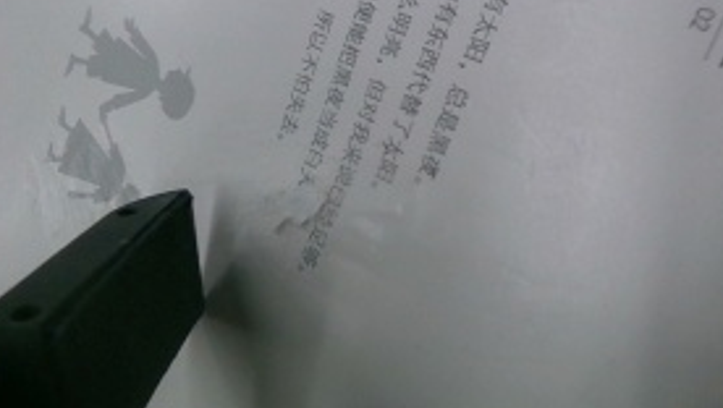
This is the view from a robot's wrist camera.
> Which is further off, pixel x=231, y=231 or pixel x=561, y=147? Reply in plain English.
My answer is pixel x=231, y=231.
> Please determine whether pixel x=82, y=37 is closer to the camera than pixel x=451, y=166.
No
> What's the z-distance of pixel x=514, y=64 from the camera? Reply in plain English.
Depth: 0.071 m.
